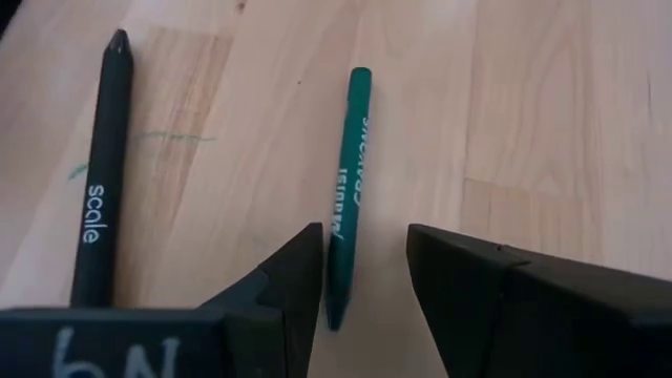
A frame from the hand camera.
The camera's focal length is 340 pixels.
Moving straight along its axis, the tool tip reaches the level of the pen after 0.012 m.
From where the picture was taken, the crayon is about 0.112 m away.
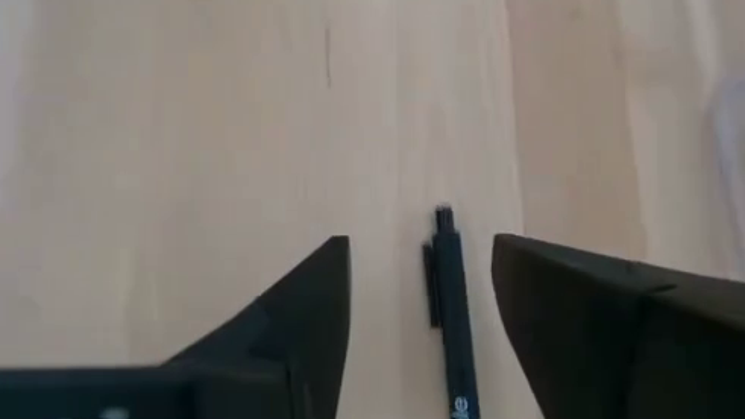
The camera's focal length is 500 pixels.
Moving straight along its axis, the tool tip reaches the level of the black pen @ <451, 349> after 0.048 m.
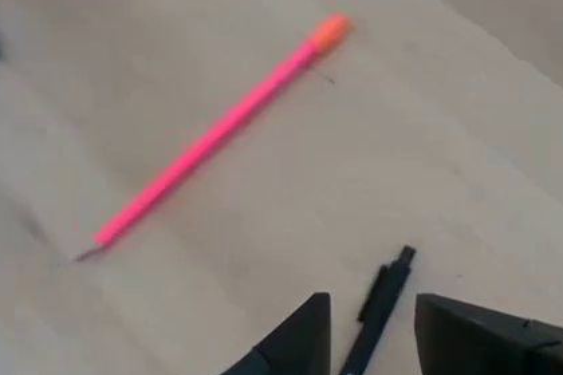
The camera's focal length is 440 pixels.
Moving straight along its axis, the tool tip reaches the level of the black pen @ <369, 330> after 0.083 m.
